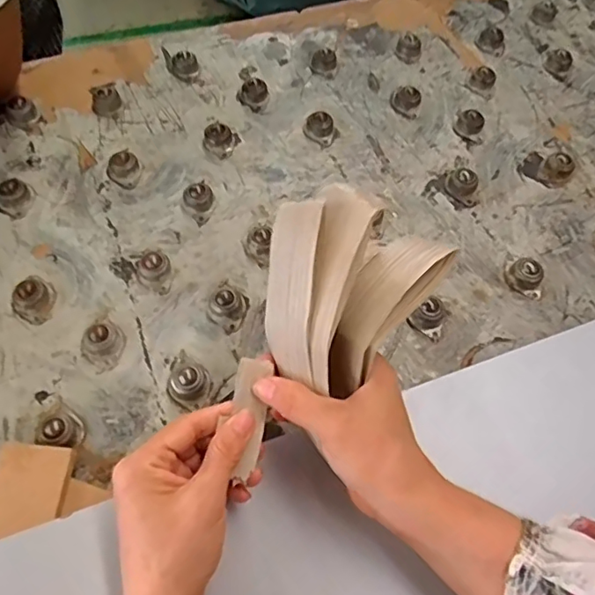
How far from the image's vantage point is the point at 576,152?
0.564 metres

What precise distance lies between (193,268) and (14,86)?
0.286 metres

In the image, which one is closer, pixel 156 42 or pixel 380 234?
pixel 380 234

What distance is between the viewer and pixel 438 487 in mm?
297

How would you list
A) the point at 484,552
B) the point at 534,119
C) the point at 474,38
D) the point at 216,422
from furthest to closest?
the point at 474,38
the point at 534,119
the point at 216,422
the point at 484,552

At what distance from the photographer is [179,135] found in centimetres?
55.2

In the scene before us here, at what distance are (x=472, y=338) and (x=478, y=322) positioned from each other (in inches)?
0.63

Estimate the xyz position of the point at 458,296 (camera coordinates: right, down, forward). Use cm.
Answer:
(13.9, -0.1, 47.8)

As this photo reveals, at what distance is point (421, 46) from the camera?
0.629 m

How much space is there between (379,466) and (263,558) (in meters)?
0.103

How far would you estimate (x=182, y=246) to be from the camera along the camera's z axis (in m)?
0.486

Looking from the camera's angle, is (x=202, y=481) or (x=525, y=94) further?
(x=525, y=94)

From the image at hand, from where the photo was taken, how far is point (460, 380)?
1.309 ft

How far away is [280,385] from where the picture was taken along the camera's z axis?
0.323m

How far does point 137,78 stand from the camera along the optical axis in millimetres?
587

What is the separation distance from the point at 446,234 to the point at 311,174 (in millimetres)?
141

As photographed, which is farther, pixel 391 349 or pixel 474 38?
pixel 474 38

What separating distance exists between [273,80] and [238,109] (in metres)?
0.059

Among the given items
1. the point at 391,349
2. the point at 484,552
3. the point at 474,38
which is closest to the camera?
the point at 484,552

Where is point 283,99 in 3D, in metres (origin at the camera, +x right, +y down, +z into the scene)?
(-0.014, -0.209, 0.583)

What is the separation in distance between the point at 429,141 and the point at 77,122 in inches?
13.98

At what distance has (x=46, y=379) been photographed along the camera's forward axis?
1.374ft

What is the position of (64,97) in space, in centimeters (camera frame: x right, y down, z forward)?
(-24.0, -20.6, 56.7)
